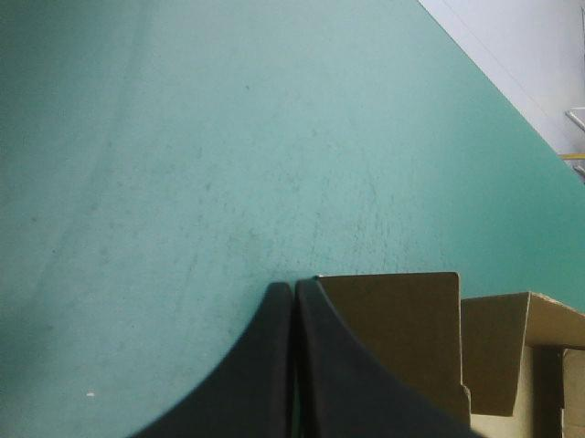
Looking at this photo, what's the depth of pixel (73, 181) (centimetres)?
23.8 centimetres.
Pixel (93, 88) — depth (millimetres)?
256 millimetres.
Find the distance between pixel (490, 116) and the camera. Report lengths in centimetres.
58.8 centimetres.
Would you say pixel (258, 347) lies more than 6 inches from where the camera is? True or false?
False.
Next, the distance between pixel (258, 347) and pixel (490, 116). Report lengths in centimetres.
58.4 centimetres.
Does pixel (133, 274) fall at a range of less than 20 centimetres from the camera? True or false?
False.
